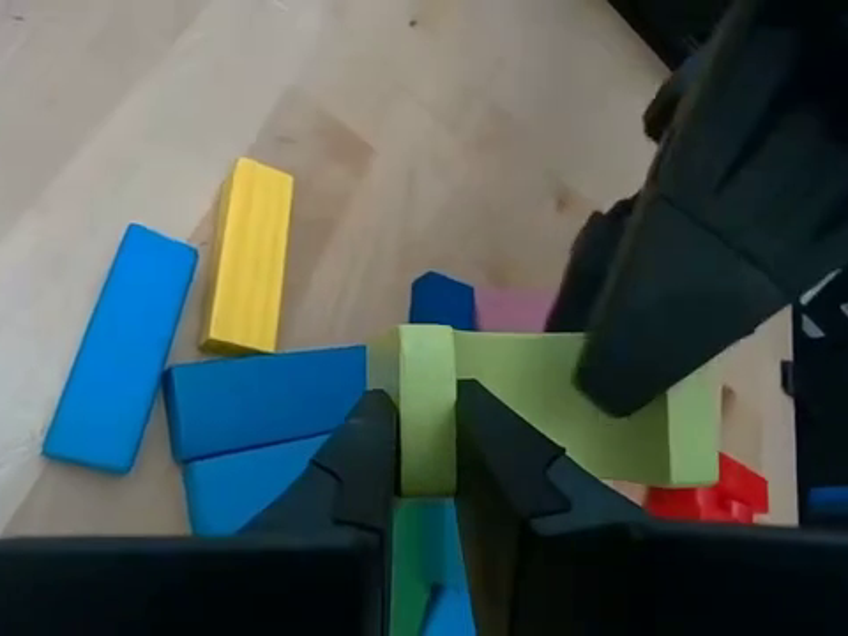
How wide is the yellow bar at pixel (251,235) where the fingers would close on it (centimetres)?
2.4
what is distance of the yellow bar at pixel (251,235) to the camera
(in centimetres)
20.6
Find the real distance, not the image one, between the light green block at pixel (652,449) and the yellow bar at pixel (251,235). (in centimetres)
14.6
